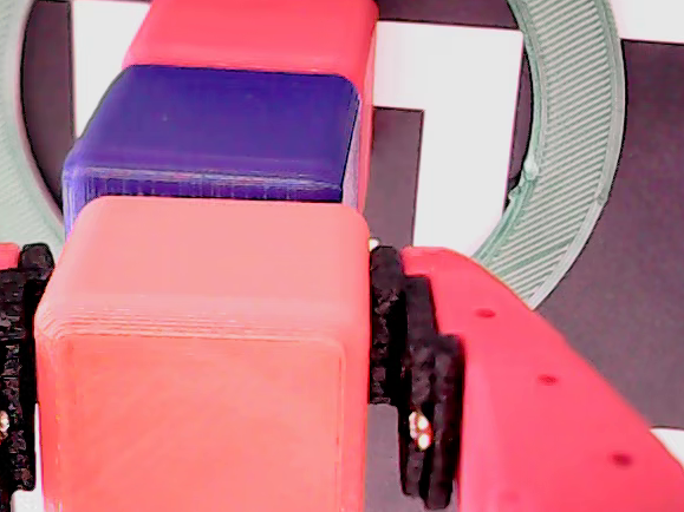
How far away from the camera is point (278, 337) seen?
10.2 cm

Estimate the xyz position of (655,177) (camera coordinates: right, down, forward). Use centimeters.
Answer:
(7.8, -2.0, 18.8)

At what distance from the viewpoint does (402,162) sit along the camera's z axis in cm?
19.8

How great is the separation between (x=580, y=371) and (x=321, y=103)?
7.4 cm

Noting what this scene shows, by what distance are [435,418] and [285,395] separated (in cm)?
2.0

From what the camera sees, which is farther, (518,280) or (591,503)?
(518,280)

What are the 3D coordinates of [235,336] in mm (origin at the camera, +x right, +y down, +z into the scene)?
(-14, 10, 101)

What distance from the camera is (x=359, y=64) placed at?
158mm

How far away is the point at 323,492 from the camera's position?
109 mm

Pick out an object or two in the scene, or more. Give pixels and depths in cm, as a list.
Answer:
- blue cube [215, 132]: 13.9 cm
- orange cube [209, 371]: 10.2 cm
- red cube [258, 26]: 16.3 cm
- green circle [564, 158]: 18.9 cm

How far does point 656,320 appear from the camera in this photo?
202mm

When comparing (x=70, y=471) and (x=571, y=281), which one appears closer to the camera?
(x=70, y=471)

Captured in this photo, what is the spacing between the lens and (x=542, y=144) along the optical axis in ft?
0.621

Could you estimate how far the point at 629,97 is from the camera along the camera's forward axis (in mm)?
182

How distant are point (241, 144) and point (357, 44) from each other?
4.1 cm

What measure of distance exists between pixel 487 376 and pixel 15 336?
0.211ft

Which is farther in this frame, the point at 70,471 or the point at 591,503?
the point at 70,471

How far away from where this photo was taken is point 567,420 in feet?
0.287
